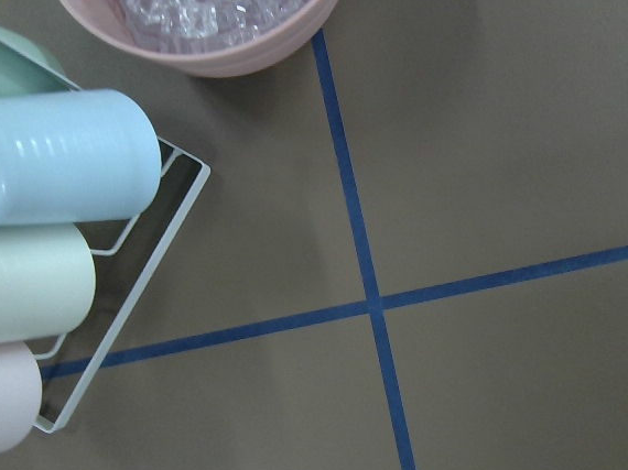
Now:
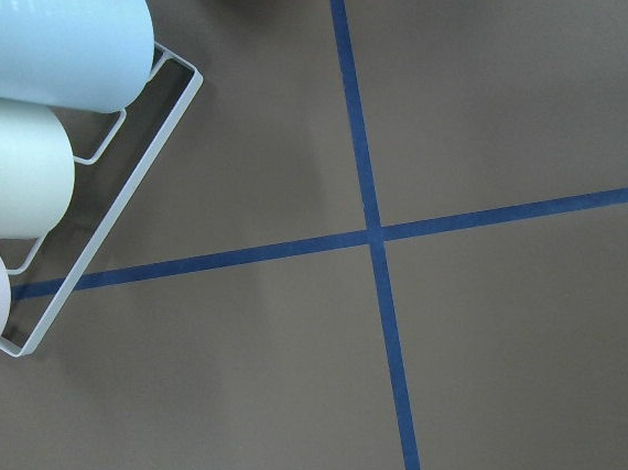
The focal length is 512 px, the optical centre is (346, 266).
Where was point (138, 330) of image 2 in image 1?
[159, 404]
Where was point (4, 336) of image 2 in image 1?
[41, 414]
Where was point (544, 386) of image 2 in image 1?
[545, 444]
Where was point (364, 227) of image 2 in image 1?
[363, 298]
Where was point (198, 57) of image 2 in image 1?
[205, 152]
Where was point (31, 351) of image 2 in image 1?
[62, 426]
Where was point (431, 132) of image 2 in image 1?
[422, 206]
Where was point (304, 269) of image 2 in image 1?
[310, 340]
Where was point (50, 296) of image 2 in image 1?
[78, 374]
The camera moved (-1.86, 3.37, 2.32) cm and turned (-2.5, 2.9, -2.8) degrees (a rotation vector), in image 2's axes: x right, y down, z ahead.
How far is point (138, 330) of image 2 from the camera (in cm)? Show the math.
In image 1: (159, 404)
Lens distortion: small
Corrected for the turn = (159, 404) rotated by (2.5, -2.9, 2.8) degrees = (125, 373)
Shift in y = 373 − 330 = 43 px
Pixels from centre = 373 − 266 = 107 px
Depth = (focal length × move down − pixels from centre × move ahead) ÷ shift = (512 × 3.37 − 107 × 2.32) ÷ 43 = (1725.44 − 248.24) ÷ 43 = 1477.2 ÷ 43 = 34.4 cm
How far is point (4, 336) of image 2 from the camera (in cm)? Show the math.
In image 1: (41, 414)
Lens distortion: small
Corrected for the turn = (41, 414) rotated by (2.5, -2.9, 2.8) degrees = (2, 379)
Shift in y = 379 − 336 = 43 px
Pixels from centre = 379 − 266 = 113 px
Depth = (focal length × move down − pixels from centre × move ahead) ÷ shift = (512 × 3.37 − 113 × 2.32) ÷ 43 = (1725.44 − 262.16) ÷ 43 = 1463.28 ÷ 43 = 34.0 cm
